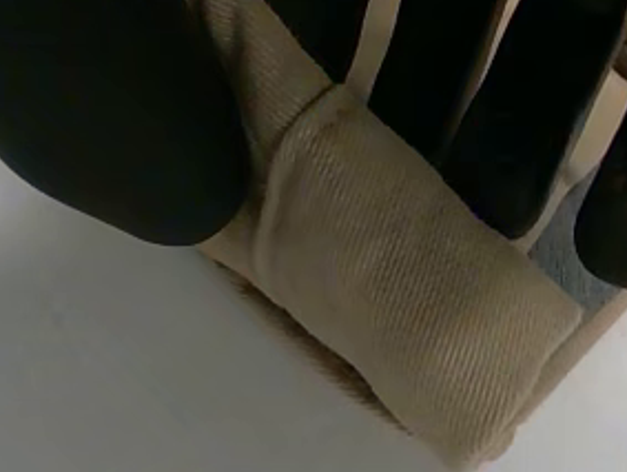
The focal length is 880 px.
Could you tell me how far apart the spot at [368, 167] and the spot at [317, 220] really are? Round it. Reply in plain English. Answer: They're about 1 cm apart.
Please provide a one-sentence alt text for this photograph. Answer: Dark, rounded gripper fingers are positioned over a beige ribbed textile on a pale surface.
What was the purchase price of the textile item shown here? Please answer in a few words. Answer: The photograph cannot reveal that.
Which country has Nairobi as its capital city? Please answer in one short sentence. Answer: Nairobi is the capital city of Kenya.
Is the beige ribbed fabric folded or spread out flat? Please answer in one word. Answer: Folded.
Compute the depth of the spot at [273, 136] in camera coordinates. Round it. Reply in plain English. Answer: Looks like 11 cm.
